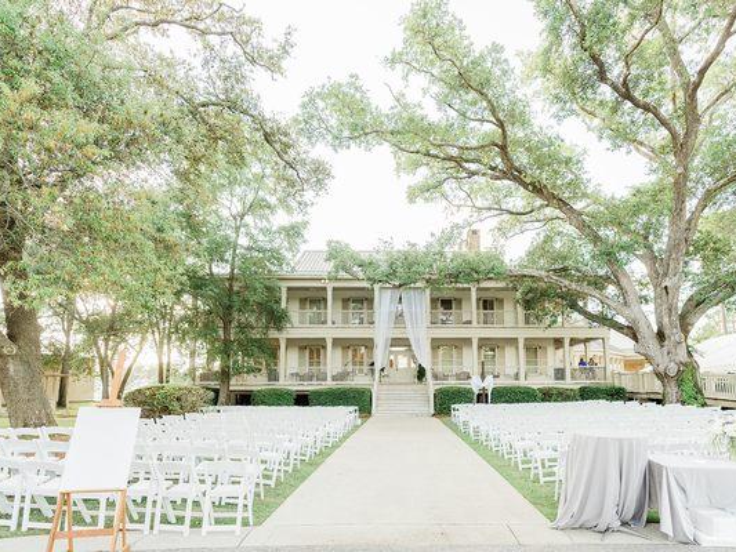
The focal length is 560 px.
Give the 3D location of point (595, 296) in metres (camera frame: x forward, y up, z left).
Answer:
(22.50, -0.81, -9.18)

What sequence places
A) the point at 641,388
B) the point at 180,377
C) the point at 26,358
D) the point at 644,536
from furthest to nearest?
the point at 180,377
the point at 641,388
the point at 26,358
the point at 644,536

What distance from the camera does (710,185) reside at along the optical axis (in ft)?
67.6

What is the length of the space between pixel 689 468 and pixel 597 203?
17.9 m

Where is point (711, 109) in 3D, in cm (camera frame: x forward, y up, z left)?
(2337, 700, -1447)

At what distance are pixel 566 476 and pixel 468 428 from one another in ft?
38.2

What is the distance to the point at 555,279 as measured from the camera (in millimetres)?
23009

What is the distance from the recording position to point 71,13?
11.8 metres

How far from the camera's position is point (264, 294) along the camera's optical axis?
26.8 meters

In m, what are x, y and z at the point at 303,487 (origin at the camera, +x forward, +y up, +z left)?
(8.91, -3.33, 1.02)

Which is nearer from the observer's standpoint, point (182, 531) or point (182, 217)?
point (182, 531)

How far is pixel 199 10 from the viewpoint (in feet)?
44.5

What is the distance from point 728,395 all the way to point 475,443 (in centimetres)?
1287

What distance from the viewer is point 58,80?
859 centimetres

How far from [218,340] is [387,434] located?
1139cm

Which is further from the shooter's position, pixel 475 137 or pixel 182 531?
pixel 475 137

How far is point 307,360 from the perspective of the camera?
105ft

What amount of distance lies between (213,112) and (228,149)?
0.97m

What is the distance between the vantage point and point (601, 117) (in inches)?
833

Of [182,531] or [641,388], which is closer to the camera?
[182,531]

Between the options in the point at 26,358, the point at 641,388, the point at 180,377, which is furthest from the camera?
the point at 180,377

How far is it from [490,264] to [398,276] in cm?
365

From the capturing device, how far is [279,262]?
27319 millimetres
